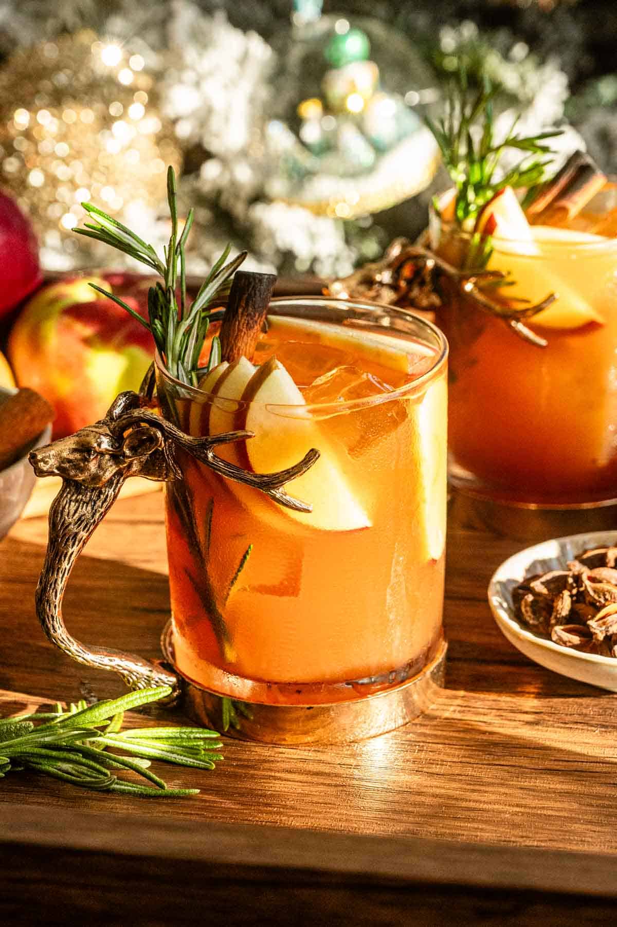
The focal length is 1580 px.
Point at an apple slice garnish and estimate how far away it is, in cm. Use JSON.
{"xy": [293, 447], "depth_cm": 42.6}
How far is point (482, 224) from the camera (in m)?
0.545
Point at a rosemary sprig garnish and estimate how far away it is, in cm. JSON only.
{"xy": [162, 297], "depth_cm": 44.7}
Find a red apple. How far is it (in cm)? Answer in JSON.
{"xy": [79, 350], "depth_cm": 64.7}
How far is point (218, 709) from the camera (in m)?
0.469
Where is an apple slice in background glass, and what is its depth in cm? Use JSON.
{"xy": [533, 262], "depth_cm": 53.6}
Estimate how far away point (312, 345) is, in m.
0.473
